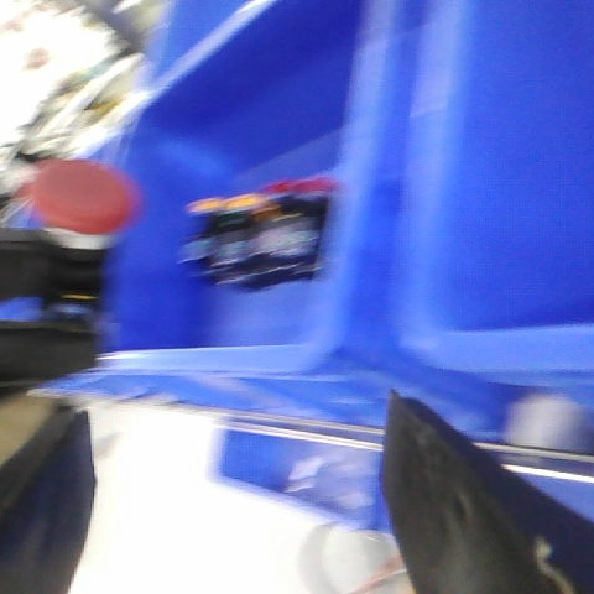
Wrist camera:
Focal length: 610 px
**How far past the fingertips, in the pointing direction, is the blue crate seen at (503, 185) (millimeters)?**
192 millimeters

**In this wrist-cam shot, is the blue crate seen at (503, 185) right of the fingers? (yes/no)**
yes

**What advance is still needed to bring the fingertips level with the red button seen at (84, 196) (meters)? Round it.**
0.10 meters

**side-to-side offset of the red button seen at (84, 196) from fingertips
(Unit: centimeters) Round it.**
5 centimeters to the left

